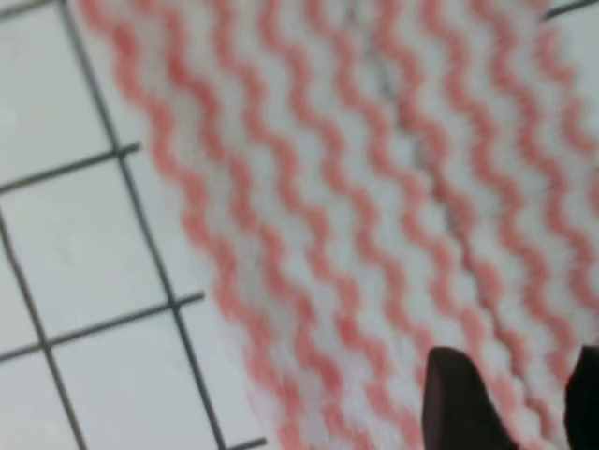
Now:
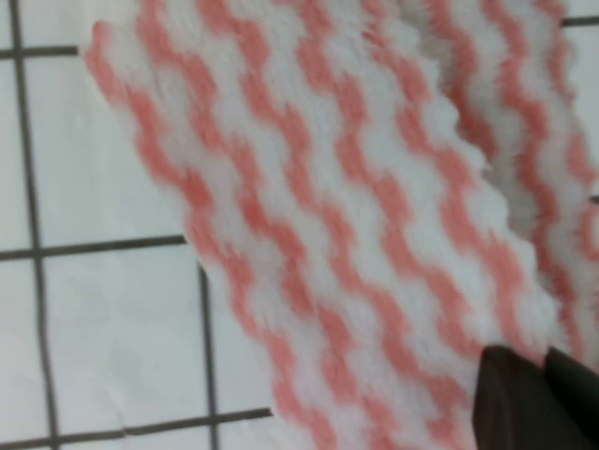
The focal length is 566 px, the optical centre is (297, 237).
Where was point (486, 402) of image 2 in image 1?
on the gripper
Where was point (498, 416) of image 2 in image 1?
on the gripper
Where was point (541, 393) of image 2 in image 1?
on the gripper
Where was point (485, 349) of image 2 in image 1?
on the gripper
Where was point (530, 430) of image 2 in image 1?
on the gripper
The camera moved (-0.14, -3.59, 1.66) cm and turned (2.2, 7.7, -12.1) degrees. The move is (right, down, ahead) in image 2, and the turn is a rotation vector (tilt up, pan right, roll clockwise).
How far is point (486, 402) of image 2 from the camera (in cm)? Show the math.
Same point in image 1: it moves with the camera, so can't triangulate
Depth ≈ 11.1 cm
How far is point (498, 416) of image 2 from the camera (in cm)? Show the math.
Same point in image 1: it moves with the camera, so can't triangulate
Depth ≈ 10.2 cm
